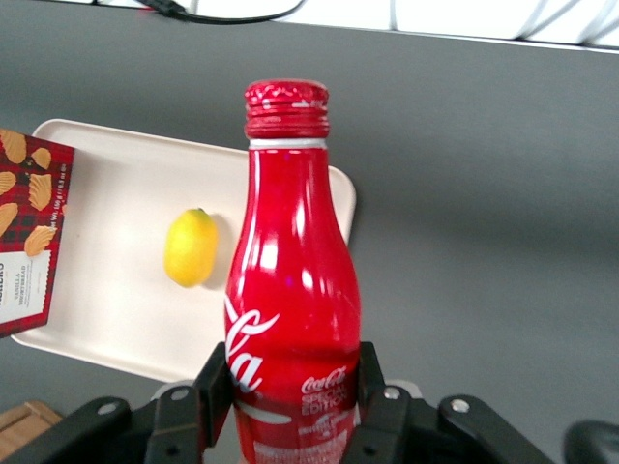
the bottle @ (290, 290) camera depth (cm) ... 11
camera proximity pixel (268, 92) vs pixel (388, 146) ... pixel (268, 92)
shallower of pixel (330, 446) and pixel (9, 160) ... pixel (330, 446)
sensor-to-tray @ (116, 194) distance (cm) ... 42
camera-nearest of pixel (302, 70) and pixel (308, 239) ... pixel (308, 239)
